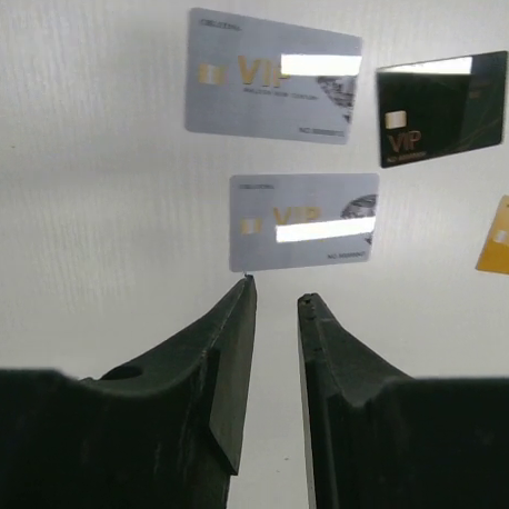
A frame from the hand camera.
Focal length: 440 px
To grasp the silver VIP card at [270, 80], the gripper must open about 5.3 cm.
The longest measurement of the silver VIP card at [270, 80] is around 8.5 cm.
